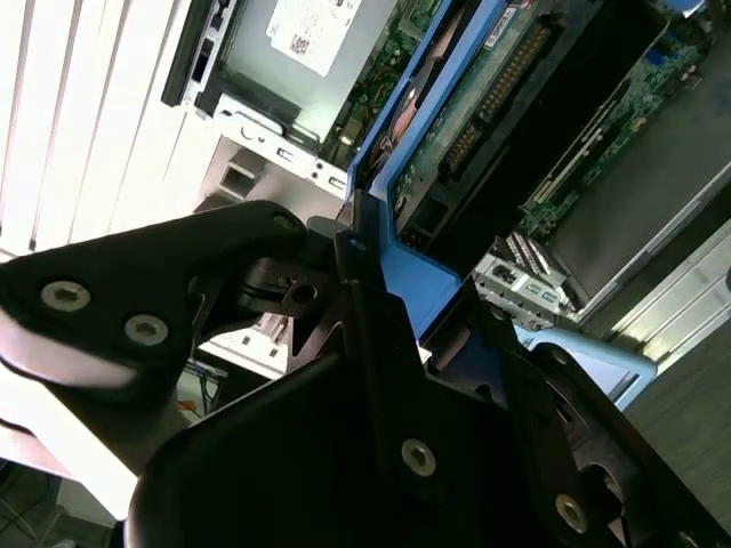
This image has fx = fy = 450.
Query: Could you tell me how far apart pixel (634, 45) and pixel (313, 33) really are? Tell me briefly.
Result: About 208 mm, straight-line.
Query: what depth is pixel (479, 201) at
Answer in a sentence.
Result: Its depth is about 127 mm.
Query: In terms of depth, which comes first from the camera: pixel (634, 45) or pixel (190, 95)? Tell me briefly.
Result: Pixel (634, 45), by the look of it.
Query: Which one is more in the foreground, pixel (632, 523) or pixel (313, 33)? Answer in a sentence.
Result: Pixel (632, 523) is nearer the lens.
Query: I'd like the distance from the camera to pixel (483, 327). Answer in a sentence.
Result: I'd say 119 mm.
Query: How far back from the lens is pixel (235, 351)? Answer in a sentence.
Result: It's about 607 mm away.
